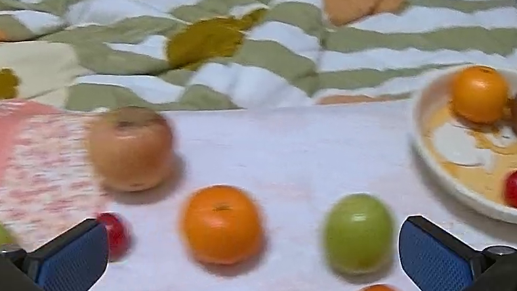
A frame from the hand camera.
In a horizontally flipped copy of this photo, is the green apple @ x=358, y=234 to the left or right of the russet apple @ x=130, y=148?
Answer: left
A horizontal scan of the image sees the green apple @ x=358, y=234 before the russet apple @ x=130, y=148. At which edge, right or left, does the scan finish?
Answer: left
